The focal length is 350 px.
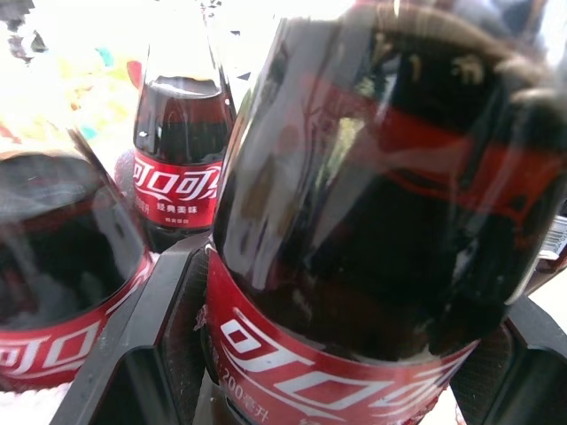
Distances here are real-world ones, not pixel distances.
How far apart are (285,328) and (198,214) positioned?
0.120 metres

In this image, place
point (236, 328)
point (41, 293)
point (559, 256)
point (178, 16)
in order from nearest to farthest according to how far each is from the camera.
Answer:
1. point (236, 328)
2. point (41, 293)
3. point (178, 16)
4. point (559, 256)

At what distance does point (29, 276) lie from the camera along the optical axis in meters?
0.083

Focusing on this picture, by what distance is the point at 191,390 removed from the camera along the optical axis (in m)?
0.070

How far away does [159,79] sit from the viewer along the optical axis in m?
0.145

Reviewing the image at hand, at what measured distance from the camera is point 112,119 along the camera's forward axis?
1.126ft

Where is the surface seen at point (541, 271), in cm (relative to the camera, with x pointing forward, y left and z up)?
(20.4, -15.4, -3.4)

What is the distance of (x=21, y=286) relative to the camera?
8.3 centimetres

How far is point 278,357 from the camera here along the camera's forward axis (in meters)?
0.058

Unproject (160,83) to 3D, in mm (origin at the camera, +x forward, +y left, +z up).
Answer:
(145, 50, 55)

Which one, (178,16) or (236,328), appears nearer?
(236,328)

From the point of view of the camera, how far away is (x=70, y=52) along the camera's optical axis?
14.28 inches

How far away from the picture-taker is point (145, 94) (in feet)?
0.488

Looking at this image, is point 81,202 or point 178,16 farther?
point 178,16

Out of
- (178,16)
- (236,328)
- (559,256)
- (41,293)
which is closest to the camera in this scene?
(236,328)

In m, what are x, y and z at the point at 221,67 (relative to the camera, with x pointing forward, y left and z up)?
(0.158, 0.027, 0.067)

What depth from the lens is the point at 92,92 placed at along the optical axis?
1.127 feet

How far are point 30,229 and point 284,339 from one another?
65 mm

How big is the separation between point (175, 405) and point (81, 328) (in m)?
0.043

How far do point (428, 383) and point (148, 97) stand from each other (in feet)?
0.472

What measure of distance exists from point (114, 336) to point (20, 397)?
6.3cm

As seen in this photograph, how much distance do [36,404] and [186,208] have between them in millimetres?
91

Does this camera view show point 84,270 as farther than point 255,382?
Yes
